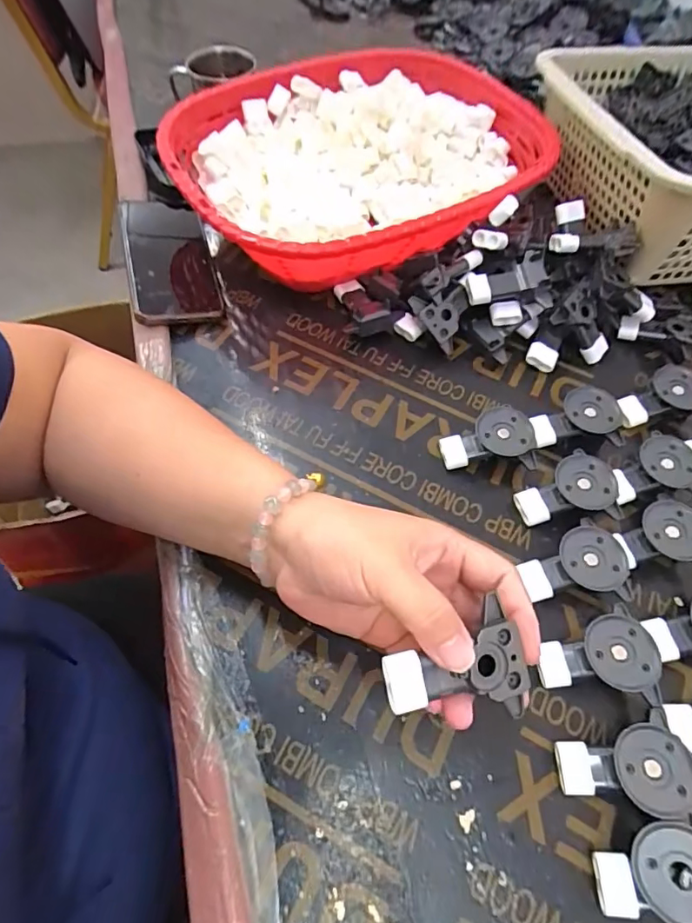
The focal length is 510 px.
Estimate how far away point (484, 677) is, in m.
0.234
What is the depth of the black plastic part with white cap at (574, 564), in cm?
34.2
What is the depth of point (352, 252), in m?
0.462
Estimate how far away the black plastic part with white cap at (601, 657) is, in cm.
31.3
